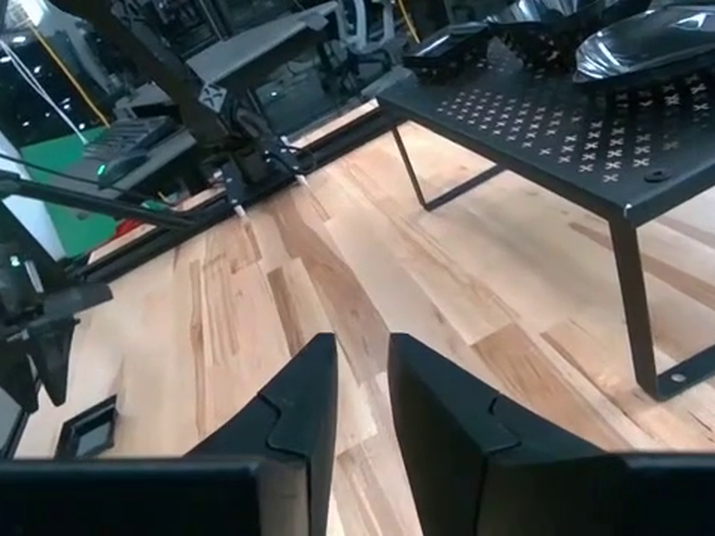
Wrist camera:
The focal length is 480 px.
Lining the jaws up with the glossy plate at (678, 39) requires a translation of 16.1 cm right and 7.8 cm up.
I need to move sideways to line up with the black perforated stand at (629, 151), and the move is 13.7 cm right.
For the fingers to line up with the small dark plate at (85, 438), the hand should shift 23.8 cm left.
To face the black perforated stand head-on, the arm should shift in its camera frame up.
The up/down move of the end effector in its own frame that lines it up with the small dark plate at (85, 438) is 25.9 cm down.
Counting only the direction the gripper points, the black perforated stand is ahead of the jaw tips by 14.0 cm.
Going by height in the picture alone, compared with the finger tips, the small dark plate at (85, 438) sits lower.
